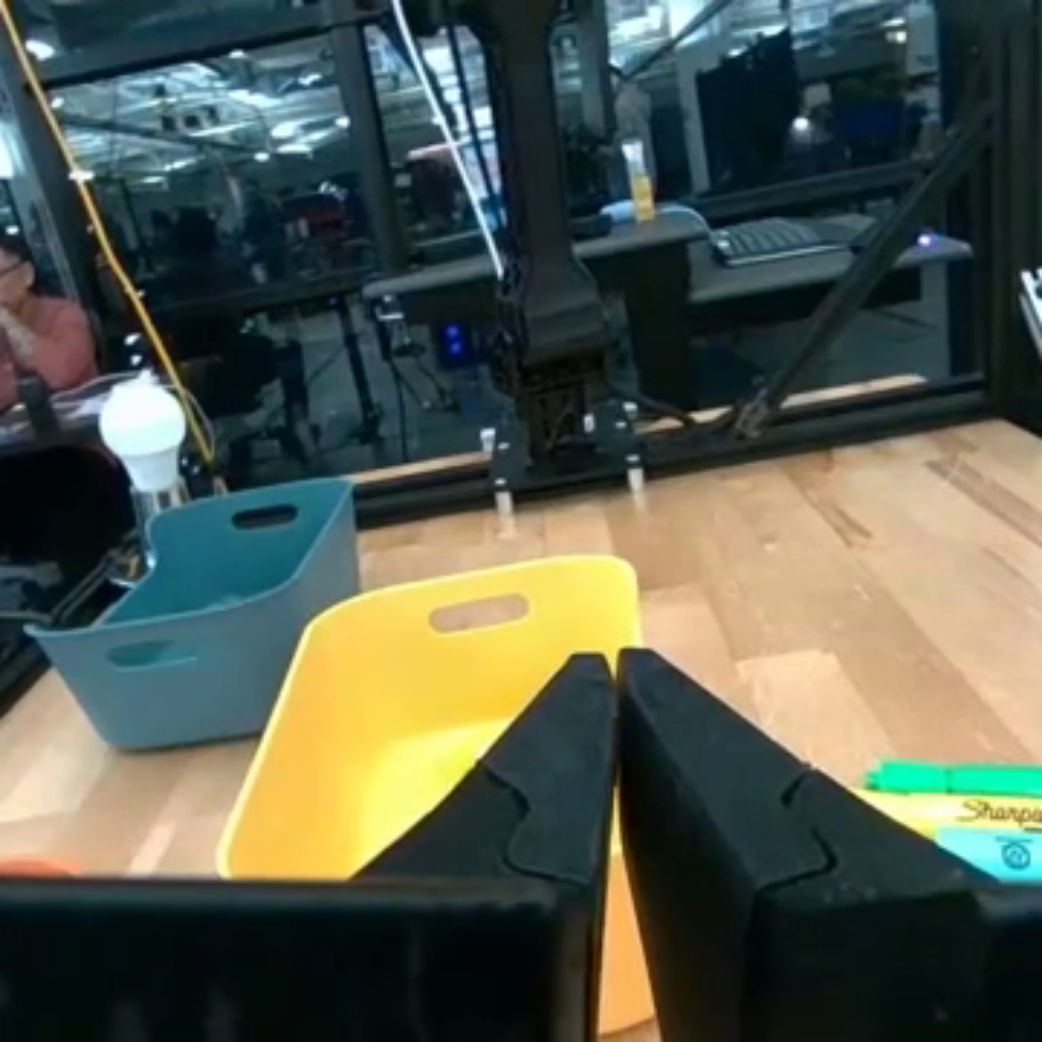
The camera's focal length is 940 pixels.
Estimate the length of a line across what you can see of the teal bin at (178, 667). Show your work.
Physical size ≈ 19.1 cm
Opposite edges: (92, 726), (352, 495)
Apparent size = √((352 - 92)² + (726 - 495)²) = 348 px
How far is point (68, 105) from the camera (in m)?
3.290
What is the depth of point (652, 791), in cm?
8.3
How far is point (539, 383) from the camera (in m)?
0.737
